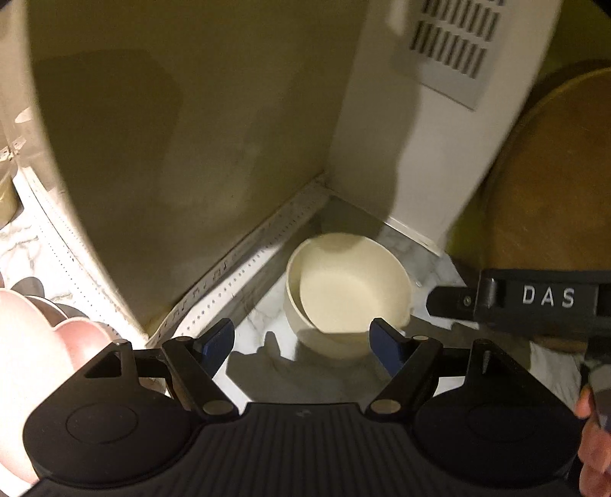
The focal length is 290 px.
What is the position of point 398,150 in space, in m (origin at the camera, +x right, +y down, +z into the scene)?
(0.090, -0.099, 0.248)

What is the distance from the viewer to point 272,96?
0.487 ft

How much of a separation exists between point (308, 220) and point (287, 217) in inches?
1.18

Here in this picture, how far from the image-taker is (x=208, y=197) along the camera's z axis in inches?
6.03

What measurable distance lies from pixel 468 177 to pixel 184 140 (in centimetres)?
23.5

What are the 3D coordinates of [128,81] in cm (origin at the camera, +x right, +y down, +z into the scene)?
(-5.9, -5.8, 6.9)

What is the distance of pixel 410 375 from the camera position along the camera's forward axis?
0.07 m

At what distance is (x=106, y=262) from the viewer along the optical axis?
10.5cm

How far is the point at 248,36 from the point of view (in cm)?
10.1

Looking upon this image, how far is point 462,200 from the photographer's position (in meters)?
0.24

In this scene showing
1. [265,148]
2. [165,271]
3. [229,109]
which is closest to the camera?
[229,109]

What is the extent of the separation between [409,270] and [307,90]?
0.23 meters

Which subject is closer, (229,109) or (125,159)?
(125,159)

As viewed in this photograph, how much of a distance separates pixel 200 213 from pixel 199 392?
4.37 inches

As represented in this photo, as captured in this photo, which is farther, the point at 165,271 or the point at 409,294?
the point at 409,294

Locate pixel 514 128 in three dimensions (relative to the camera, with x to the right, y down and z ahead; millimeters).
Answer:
(176, -105, 173)

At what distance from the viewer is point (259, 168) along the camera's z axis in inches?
7.31

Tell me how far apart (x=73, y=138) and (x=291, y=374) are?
232mm

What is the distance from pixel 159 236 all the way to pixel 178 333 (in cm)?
8.3

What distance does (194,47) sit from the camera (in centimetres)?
8.3

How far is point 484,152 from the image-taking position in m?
0.20

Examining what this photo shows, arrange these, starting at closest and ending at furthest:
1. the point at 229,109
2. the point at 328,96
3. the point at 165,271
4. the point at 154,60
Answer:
the point at 154,60 → the point at 229,109 → the point at 165,271 → the point at 328,96

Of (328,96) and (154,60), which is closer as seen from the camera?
(154,60)
